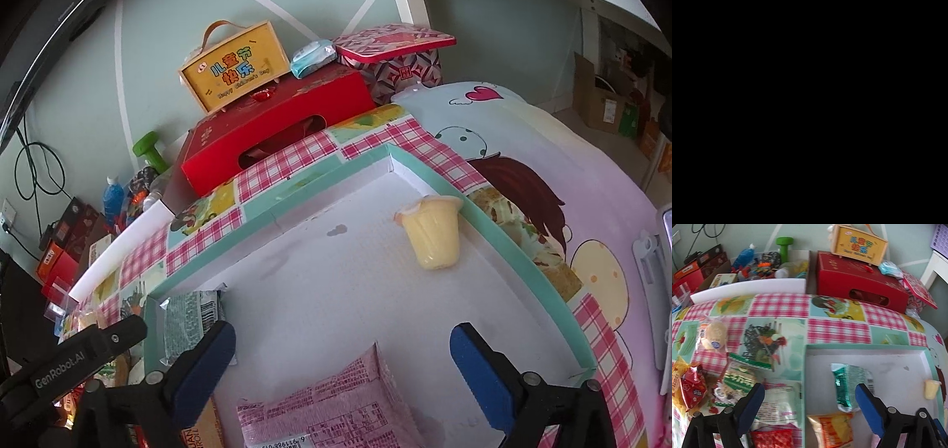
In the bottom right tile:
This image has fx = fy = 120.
Operator: Measure how much further back the tray at column 866, row 347 is relative to the green packet at column 850, row 386.
A: 24.0 centimeters
B: 5.7 centimeters
C: 11.7 centimeters
D: 2.8 centimeters
Robot: B: 5.7 centimeters
Operator: closest to cam between the point at column 703, row 366 and the point at column 780, row 273?
A: the point at column 703, row 366
B: the point at column 780, row 273
Robot: A: the point at column 703, row 366
Operator: how far is it the green packet at column 850, row 386 to the tray at column 866, row 347
A: 6.0 centimeters
B: 8.5 centimeters
Robot: B: 8.5 centimeters
Operator: Which is closest to the camera between the point at column 845, row 276 and the point at column 821, row 368?
A: the point at column 821, row 368
B: the point at column 845, row 276
Robot: A: the point at column 821, row 368
Operator: From the point at column 778, row 393, how far is the point at column 806, row 382?
A: 4.6 centimeters
B: 3.0 centimeters
C: 2.0 centimeters
Robot: A: 4.6 centimeters
